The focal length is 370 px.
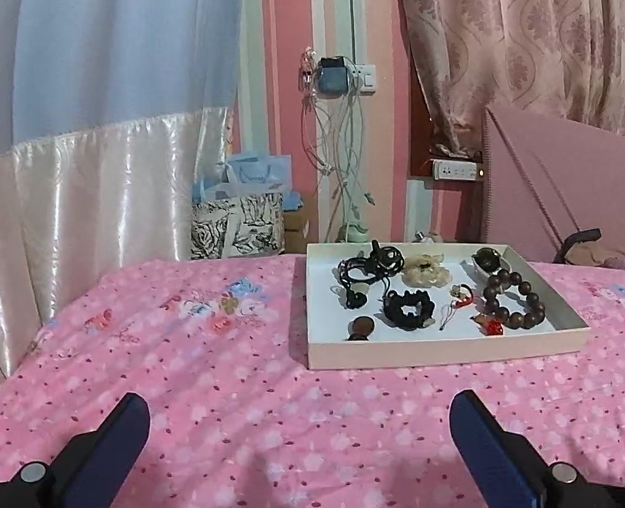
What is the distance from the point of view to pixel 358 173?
1137 millimetres

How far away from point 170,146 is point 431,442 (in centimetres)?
57.8

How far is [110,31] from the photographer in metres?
0.427

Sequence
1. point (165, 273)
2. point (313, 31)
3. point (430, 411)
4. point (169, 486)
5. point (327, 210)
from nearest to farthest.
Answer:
point (169, 486)
point (430, 411)
point (165, 273)
point (313, 31)
point (327, 210)

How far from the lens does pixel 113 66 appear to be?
46.1 cm

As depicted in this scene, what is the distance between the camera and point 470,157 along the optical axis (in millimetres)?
1085

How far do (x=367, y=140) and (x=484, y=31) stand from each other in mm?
532

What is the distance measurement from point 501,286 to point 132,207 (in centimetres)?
58.7

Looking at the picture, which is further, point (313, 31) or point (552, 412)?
point (313, 31)

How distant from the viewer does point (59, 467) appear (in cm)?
5.8

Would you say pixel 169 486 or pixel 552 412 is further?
pixel 552 412

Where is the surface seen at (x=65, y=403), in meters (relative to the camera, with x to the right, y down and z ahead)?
(-0.225, 0.130, 0.258)

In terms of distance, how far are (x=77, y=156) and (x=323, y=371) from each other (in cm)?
41.1

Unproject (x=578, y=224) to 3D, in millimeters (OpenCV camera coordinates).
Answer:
(893, -125, 1001)

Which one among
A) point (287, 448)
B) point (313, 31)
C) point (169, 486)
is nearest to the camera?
point (169, 486)

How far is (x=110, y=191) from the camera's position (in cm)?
52.8

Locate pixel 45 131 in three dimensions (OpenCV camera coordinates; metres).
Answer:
(-0.338, -0.170, 0.363)

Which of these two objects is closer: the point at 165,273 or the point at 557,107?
the point at 165,273

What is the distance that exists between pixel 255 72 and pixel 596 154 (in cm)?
117.1

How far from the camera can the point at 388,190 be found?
1.154 metres

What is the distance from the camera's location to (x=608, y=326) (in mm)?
364

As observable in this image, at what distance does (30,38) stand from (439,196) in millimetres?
1143

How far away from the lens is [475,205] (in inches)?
44.36
